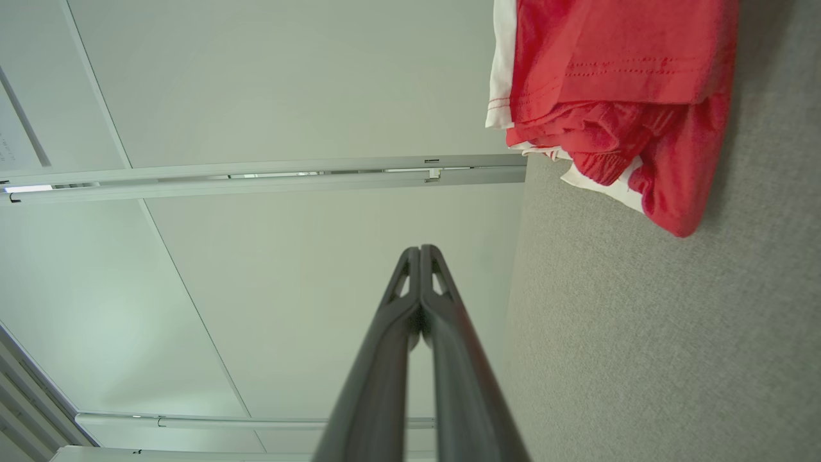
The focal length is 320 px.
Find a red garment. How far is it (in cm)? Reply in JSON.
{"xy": [619, 92], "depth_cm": 12.8}
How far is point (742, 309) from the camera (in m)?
0.126
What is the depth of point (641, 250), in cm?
17.9
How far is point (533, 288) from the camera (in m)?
0.352
